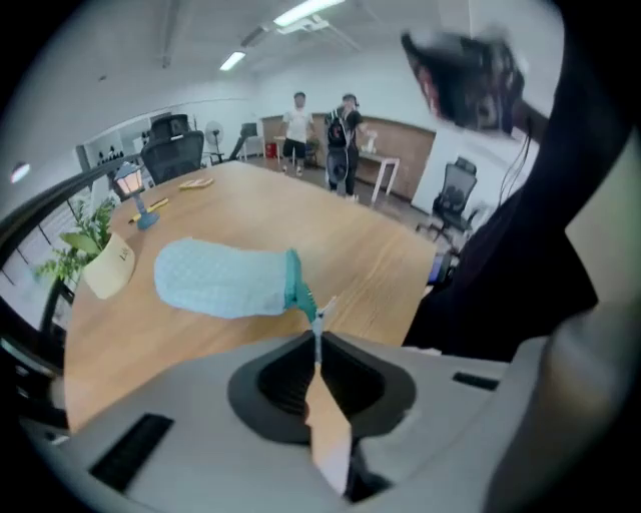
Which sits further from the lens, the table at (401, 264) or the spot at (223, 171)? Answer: the spot at (223, 171)
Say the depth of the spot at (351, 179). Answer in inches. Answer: 84.2 inches
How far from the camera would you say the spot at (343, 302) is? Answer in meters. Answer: 0.204 meters
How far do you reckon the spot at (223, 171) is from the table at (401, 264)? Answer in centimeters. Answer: 88.0 centimeters
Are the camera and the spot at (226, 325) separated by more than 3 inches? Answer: yes
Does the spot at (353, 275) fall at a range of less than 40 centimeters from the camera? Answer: yes
